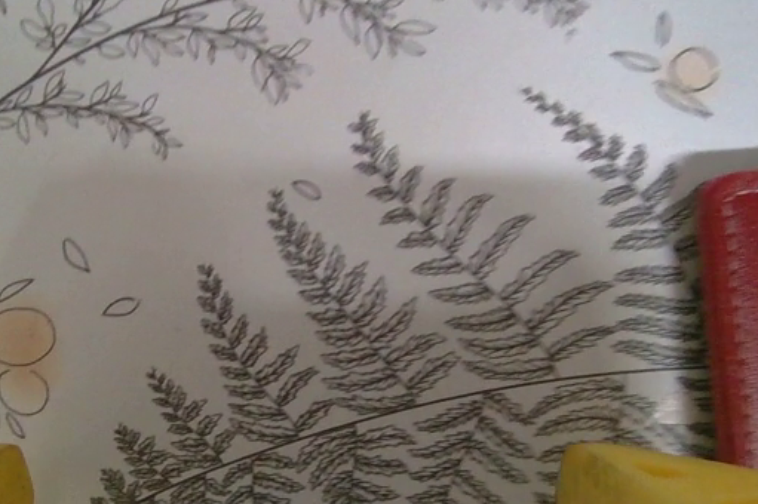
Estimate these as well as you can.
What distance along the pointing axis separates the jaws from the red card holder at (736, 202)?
The red card holder at (736, 202) is 0.016 meters ahead.
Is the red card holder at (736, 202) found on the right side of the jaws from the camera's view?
Yes.
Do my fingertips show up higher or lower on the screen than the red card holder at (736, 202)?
In the image, the fingertips appear lower than the red card holder at (736, 202).
